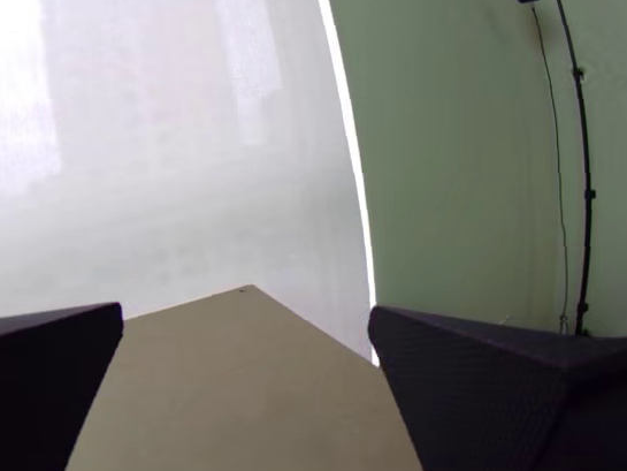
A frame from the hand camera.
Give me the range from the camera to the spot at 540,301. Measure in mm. ~1281 millimeters
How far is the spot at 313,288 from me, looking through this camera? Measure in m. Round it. ~0.72 meters
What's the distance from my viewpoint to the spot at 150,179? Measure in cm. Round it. ~55 centimeters
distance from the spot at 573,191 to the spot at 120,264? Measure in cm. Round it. ~134 centimeters
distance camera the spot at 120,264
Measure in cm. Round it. ~54 centimeters
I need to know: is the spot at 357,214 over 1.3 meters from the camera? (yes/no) No
